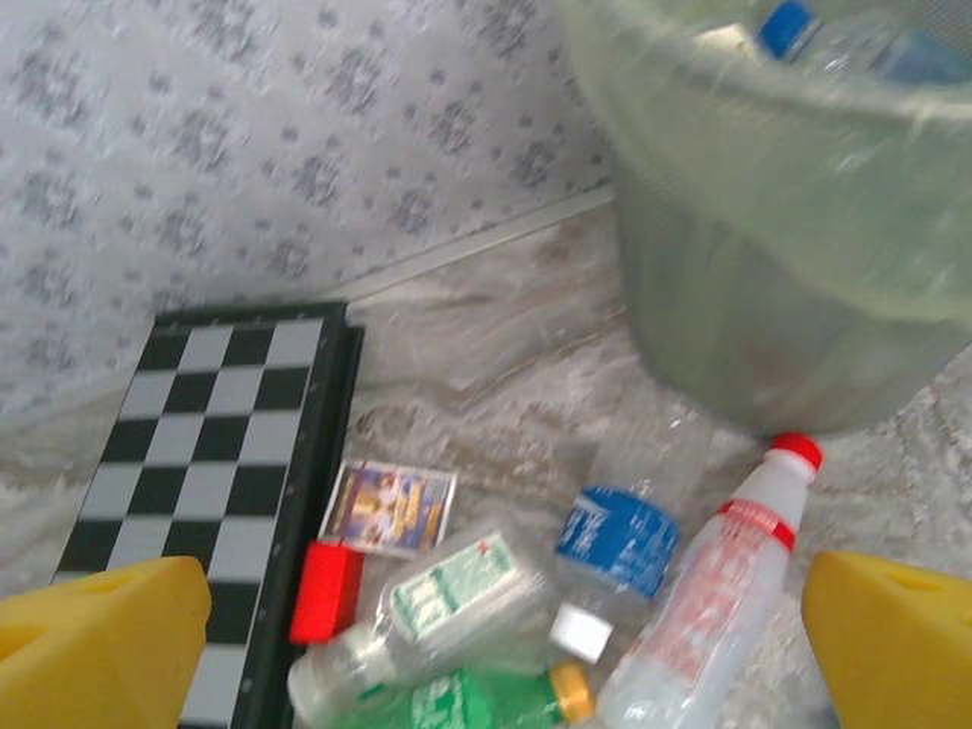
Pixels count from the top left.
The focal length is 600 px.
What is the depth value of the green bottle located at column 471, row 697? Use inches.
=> 12.1
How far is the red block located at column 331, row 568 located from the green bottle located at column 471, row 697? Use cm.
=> 12.8
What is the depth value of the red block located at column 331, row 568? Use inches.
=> 15.2
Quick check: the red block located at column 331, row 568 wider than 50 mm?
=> No.
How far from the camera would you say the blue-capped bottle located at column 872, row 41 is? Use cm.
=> 36.4
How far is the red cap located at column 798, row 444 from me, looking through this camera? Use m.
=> 0.366
